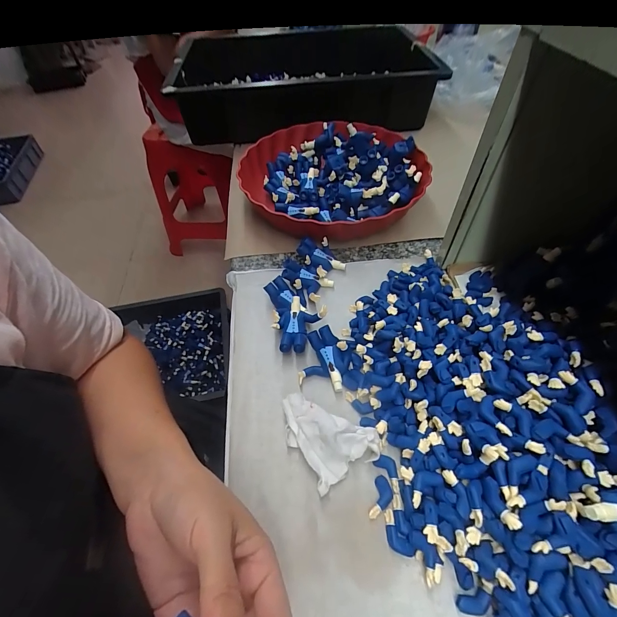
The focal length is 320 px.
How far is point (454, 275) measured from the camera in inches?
13.53

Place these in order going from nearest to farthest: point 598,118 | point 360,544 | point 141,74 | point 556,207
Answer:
point 360,544, point 598,118, point 556,207, point 141,74

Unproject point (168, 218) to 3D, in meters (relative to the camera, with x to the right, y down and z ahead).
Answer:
(-0.607, -0.392, 1.401)

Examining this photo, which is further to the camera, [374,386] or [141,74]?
[141,74]

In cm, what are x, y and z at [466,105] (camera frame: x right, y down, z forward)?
(27.6, -35.5, 56.3)

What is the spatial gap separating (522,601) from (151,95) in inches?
50.78

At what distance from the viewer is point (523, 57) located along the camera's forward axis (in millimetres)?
205

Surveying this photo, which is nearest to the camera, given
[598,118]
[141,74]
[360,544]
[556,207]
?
[360,544]

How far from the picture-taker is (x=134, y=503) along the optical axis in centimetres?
18.9

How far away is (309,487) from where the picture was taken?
0.24m

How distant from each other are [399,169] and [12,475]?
0.45 m

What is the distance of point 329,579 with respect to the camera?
208mm

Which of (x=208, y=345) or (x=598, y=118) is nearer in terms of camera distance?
(x=598, y=118)

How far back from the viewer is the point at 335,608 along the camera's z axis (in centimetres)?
19.9

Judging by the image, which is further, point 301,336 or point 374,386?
point 301,336

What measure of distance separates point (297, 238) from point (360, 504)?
29.0 cm

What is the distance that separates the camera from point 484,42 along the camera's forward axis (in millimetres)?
599

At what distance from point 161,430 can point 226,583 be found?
11.5 cm

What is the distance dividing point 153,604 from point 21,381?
145 millimetres

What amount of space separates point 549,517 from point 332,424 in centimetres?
14.0

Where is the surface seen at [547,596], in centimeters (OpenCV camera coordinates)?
(13.2, 15.9, 17.8)

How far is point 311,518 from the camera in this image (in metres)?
0.23

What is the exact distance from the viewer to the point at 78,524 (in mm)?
191
